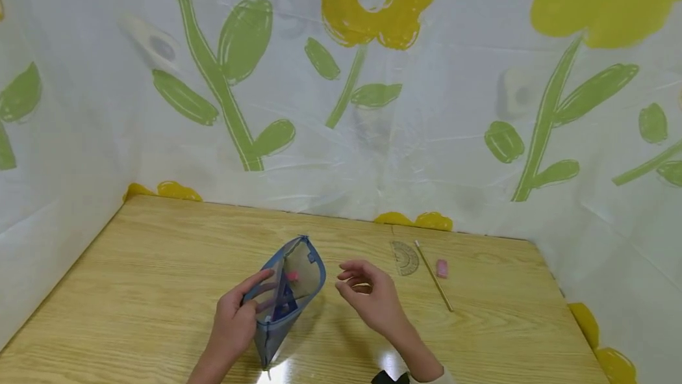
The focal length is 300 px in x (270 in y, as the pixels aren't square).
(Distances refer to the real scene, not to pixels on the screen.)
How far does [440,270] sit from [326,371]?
0.323 metres

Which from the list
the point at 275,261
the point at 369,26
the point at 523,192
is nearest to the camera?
the point at 369,26

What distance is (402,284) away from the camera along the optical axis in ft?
2.025

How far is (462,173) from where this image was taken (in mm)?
646

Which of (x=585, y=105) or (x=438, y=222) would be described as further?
(x=438, y=222)

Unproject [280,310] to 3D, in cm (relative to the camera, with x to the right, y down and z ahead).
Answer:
(-10.5, 23.0, 52.9)

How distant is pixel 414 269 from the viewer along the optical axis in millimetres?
649

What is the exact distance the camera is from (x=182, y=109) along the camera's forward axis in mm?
568

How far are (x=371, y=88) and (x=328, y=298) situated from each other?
0.425 meters

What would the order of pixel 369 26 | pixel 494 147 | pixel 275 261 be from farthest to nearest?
pixel 494 147, pixel 275 261, pixel 369 26

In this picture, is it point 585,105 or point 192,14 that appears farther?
point 585,105

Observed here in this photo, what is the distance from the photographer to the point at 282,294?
539 mm

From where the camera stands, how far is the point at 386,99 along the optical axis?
528 millimetres

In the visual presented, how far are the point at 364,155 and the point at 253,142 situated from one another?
8.65 inches

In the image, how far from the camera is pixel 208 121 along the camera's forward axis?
1.907 ft

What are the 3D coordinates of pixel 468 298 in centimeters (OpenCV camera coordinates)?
(26.2, 24.4, 60.7)

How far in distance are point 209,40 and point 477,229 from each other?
71.1 centimetres

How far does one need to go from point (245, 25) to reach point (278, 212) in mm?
429

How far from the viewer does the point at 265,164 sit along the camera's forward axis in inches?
25.53

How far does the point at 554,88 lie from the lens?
53.0 cm

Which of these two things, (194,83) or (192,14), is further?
(194,83)

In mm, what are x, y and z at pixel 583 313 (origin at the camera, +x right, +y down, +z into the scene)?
(491, 273, 589)

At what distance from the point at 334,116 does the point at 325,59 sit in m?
0.107
